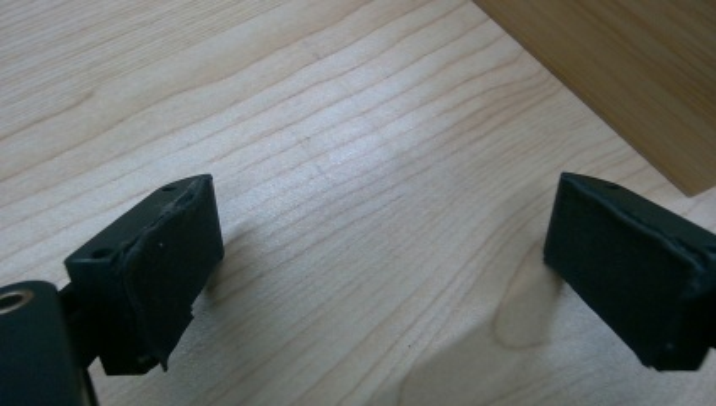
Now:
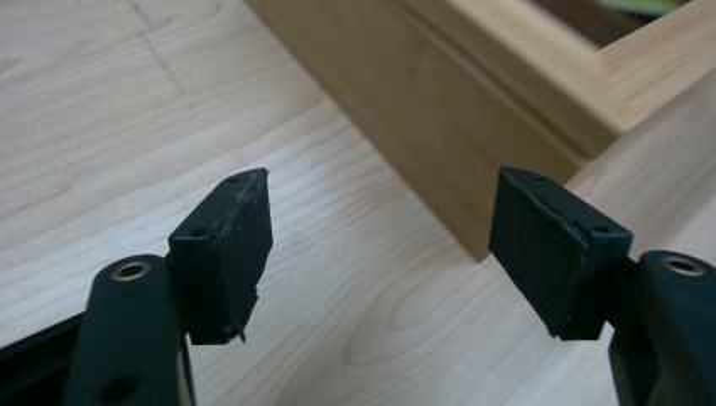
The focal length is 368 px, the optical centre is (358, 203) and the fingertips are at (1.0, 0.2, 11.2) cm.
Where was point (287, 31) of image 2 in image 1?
out of view
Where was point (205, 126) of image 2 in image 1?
[263, 9]
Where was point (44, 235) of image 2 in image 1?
[63, 158]
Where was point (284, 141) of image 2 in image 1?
[374, 25]
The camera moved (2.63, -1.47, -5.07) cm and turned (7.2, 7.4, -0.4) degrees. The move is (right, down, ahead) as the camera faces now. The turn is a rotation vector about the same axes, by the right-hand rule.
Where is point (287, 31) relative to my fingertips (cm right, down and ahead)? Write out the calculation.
Match in image 1: out of view, so can't triangulate
Depth ≈ 21.2 cm
Right of the camera = (x - centre x) * depth / focal length = (287 - 358) * 21.2 / 368 = -4.1 cm
Down from the camera = (y - centre y) * depth / focal length = (31 - 203) * 21.2 / 368 = -9.9 cm
Offset = (right, down, depth) - fingertips = (-4.1, -9.9, 21.2) - (1.0, 0.2, 11.2) = (-5.1, -10.1, 10.0) cm
If I closed now, would that point be between the fingertips? no
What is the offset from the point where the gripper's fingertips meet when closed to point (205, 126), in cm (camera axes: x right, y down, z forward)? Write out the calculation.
Match in image 1: (263, 9)
Lens distortion: small
Without the rotation = (263, 9) rotated by (-7.2, -7.4, 0.4) degrees = (218, 57)
Shift in y = 57 - 126 = -69 px
Pixels from centre = 57 - 203 = -146 px
Depth = (focal length * move down - pixels from centre * move ahead) / shift = (368 * (-1.47) - (-146) * (-5.07)) / (-69) = (-540.96 - 740.22) / (-69) = -1281.18 / (-69) = 18.6 cm
Right of the camera = (x - centre x) * depth / focal length = (205 - 358) * 18.6 / 368 = -7.7 cm
Down from the camera = (y - centre y) * depth / focal length = (126 - 203) * 18.6 / 368 = -3.9 cm
Offset = (right, down, depth) - fingertips = (-7.7, -3.9, 18.6) - (1.0, 0.2, 11.2) = (-8.7, -4.1, 7.4) cm
If I closed now, would that point be between the fingertips? no
